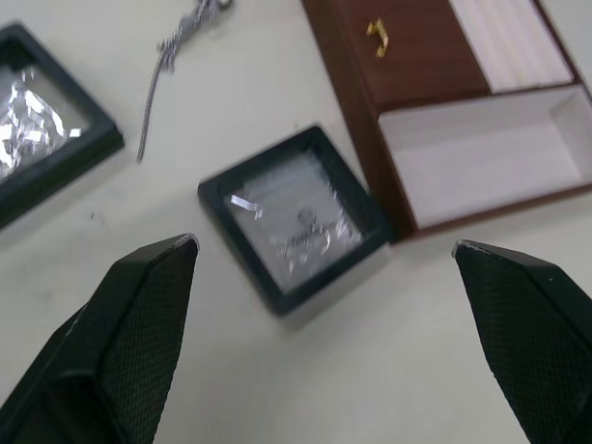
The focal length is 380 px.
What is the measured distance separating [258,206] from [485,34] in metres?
0.170

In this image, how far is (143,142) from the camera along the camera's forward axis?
0.591ft

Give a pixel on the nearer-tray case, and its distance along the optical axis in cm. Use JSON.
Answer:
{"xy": [295, 215], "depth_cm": 17.8}

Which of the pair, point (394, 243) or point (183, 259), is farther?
point (394, 243)

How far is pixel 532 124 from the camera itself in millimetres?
240

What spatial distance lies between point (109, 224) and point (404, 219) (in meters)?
0.133

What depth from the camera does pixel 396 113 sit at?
0.610 feet

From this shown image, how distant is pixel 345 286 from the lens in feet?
0.615

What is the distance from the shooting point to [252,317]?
6.74 inches

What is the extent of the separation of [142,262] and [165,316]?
0.042ft

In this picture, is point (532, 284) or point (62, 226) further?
point (62, 226)

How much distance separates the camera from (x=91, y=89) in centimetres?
17.3

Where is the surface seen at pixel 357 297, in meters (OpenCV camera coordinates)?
(0.030, 0.037, 0.186)

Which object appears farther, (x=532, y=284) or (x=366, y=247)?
(x=366, y=247)

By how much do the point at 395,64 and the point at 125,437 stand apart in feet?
0.620

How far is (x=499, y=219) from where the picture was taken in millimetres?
219

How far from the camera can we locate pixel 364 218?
0.186 m

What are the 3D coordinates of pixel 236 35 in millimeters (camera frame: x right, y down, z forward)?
(-33, -103, 206)
